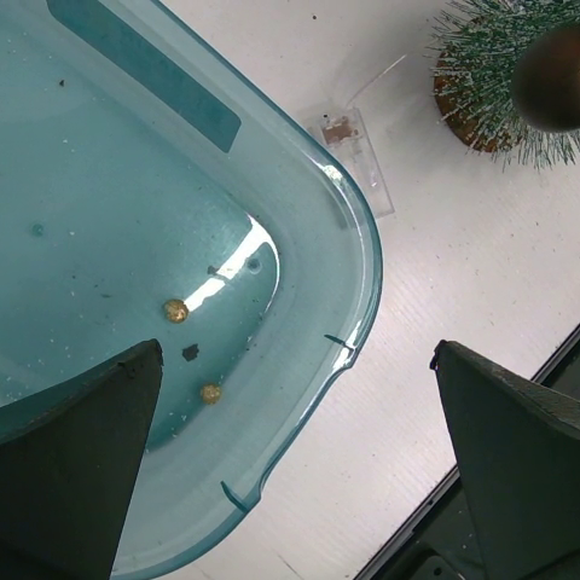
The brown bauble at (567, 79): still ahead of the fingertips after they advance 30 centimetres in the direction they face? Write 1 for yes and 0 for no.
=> 0
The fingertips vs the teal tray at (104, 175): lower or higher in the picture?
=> lower
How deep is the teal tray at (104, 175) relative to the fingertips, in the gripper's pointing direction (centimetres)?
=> 16.4
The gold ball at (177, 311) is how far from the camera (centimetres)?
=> 30.6
